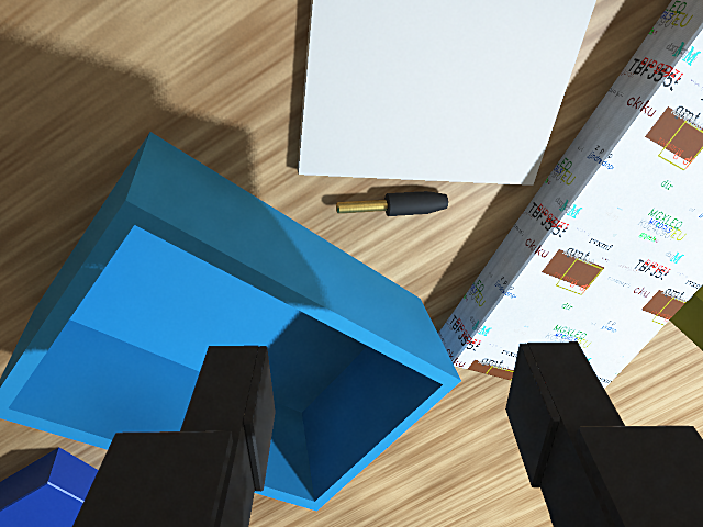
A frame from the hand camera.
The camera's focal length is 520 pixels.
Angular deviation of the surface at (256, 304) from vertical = 90°
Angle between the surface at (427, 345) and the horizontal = 90°
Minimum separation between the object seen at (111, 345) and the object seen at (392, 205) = 1.2 cm
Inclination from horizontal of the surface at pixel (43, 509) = 0°
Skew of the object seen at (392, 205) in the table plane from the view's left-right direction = 2°
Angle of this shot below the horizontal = 55°
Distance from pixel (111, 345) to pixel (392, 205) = 11.3 cm
